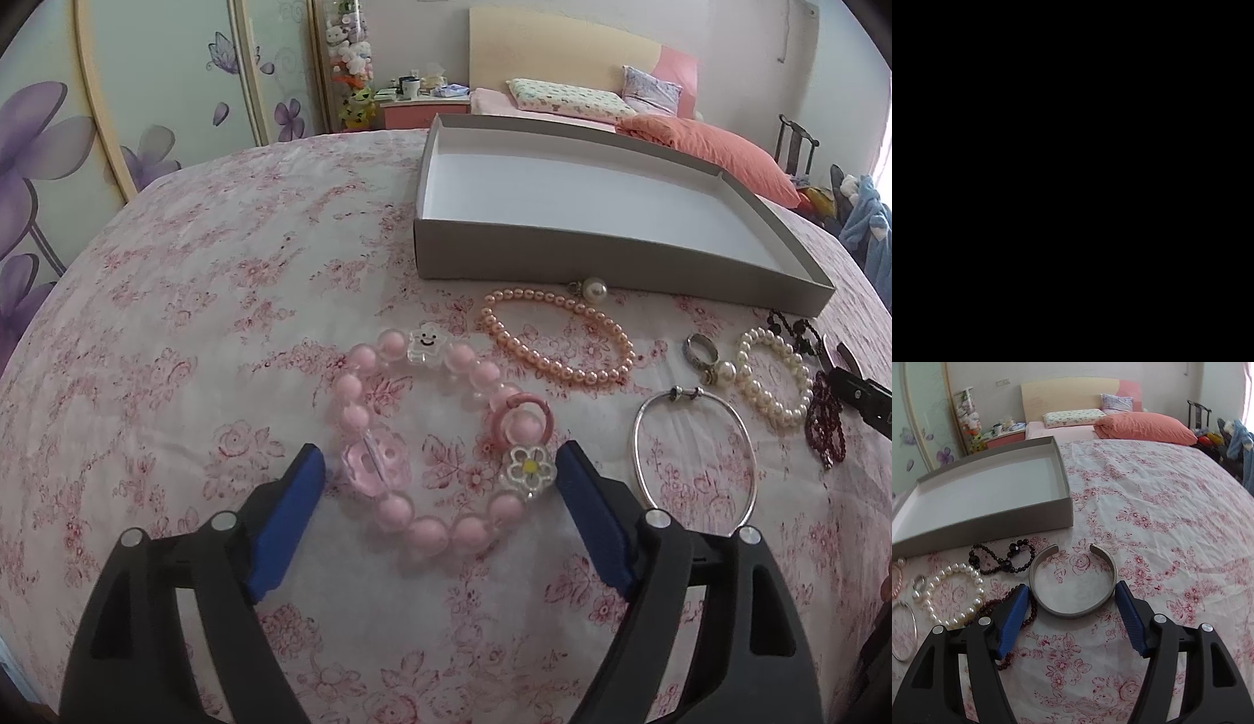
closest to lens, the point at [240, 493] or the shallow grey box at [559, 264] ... the point at [240, 493]
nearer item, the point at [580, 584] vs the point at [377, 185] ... the point at [580, 584]
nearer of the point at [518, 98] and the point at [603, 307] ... the point at [603, 307]
